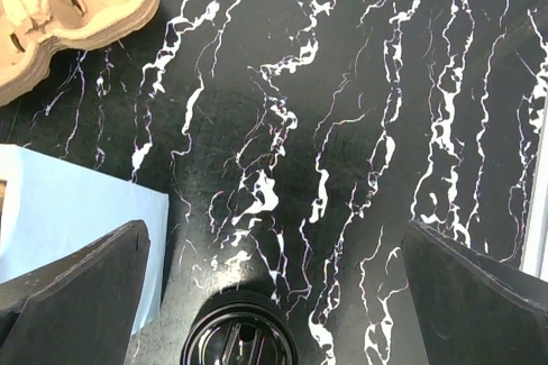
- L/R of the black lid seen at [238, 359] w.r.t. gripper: left
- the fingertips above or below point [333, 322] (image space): above
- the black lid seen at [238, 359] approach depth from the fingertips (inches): 1
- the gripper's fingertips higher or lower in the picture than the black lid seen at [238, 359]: higher
